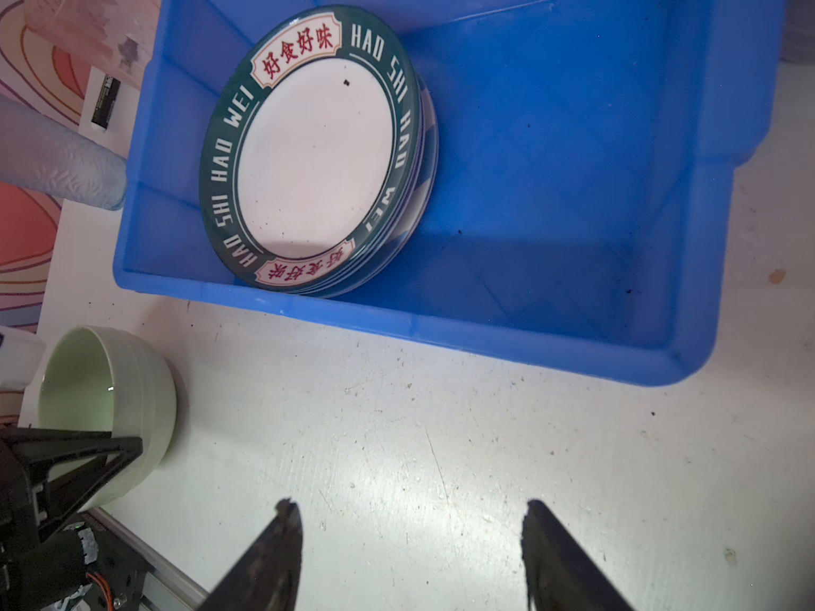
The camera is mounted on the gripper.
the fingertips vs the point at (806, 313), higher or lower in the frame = lower
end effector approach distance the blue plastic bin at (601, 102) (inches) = 7.6
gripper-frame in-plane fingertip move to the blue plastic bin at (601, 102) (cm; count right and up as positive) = [12.2, 10.0]
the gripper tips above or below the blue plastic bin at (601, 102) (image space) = below
